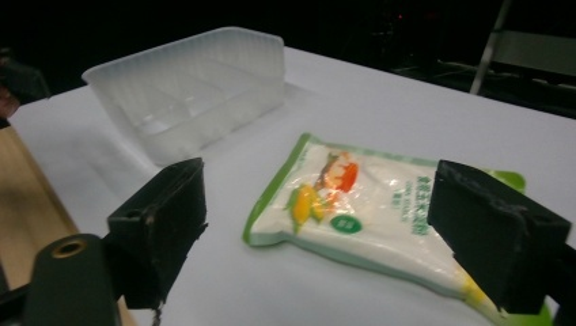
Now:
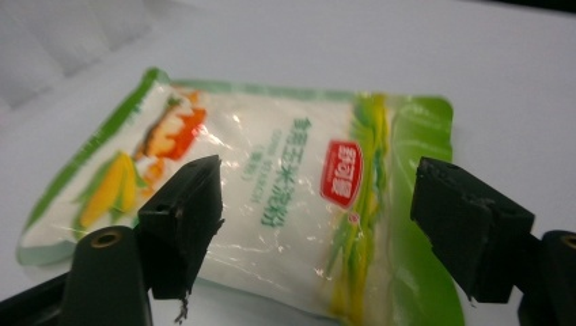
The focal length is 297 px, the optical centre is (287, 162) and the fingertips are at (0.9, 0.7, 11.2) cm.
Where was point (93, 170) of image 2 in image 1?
[289, 191]
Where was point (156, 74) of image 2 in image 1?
[309, 137]
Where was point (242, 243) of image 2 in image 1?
[404, 242]
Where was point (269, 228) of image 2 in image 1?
[419, 236]
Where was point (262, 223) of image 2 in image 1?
[413, 233]
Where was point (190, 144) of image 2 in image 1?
[353, 184]
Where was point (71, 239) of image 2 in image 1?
[287, 231]
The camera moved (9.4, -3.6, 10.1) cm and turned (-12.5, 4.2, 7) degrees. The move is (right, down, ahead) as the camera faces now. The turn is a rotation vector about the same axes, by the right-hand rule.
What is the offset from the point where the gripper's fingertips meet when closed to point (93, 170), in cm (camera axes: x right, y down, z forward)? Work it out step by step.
Match in image 1: (289, 191)
Lens distortion: small
With the camera's turn undone = (289, 191) rotated by (12.5, -4.2, -7) degrees = (267, 127)
Shift in x = 267 - 93 = 174 px
Pixels from centre = 267 - 287 = -20 px
Depth = (focal length * move right - pixels from centre * move ahead) / shift = (297 * 9.4 - (-20) * 10.1) / 174 = (2791.8 - (-202)) / 174 = 2993.8 / 174 = 17.2 cm
Right of the camera ≈ -11.4 cm
Down from the camera ≈ 0.5 cm
Offset = (right, down, depth) - fingertips = (-11.4, 0.5, 17.2) - (0.9, 0.7, 11.2) = (-12.3, -0.2, 6.0) cm
Between the fingers? no
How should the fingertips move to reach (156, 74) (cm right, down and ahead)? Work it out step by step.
Match in image 1: (309, 137)
Lens distortion: small
With the camera's turn undone = (309, 137) rotated by (12.5, -4.2, -7) degrees = (280, 68)
Shift in x = 280 - 156 = 124 px
Pixels from centre = 280 - 287 = -7 px
Depth = (focal length * move right - pixels from centre * move ahead) / shift = (297 * 9.4 - (-7) * 10.1) / 124 = (2791.8 - (-70.7)) / 124 = 2862.5 / 124 = 23.1 cm
Right of the camera ≈ -10.3 cm
Down from the camera ≈ -7.0 cm
Offset = (right, down, depth) - fingertips = (-10.3, -7.0, 23.1) - (0.9, 0.7, 11.2) = (-11.2, -7.7, 11.9) cm
Between the fingers? no
